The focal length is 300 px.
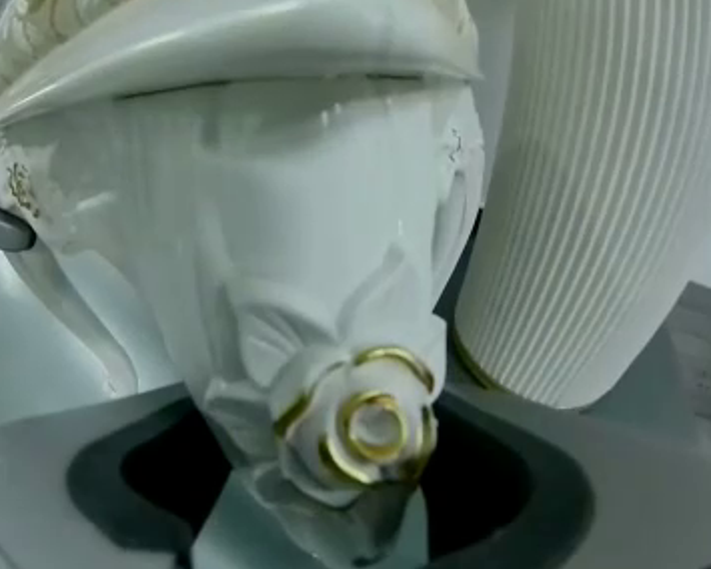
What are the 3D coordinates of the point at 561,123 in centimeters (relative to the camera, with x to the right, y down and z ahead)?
(19.9, -14.2, 23.4)

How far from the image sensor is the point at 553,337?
340 millimetres

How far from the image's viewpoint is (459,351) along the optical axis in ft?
1.596

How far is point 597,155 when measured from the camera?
0.718 ft

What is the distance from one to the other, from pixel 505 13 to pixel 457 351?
0.672 metres

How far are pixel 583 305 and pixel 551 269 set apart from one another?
5.5 cm

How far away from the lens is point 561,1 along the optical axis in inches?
6.87

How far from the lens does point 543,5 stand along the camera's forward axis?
195 millimetres

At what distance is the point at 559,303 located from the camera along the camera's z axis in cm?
31.4

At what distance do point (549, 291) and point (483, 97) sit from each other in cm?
48.7

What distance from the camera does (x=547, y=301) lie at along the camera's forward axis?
32.3cm

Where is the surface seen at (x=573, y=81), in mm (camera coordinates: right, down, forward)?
(202, -170, 204)

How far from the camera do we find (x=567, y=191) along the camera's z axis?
0.257 meters

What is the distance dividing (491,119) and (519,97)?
1.208 ft

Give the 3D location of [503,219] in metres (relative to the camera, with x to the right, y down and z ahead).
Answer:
(0.185, -0.076, 0.354)

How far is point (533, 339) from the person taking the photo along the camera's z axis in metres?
0.359
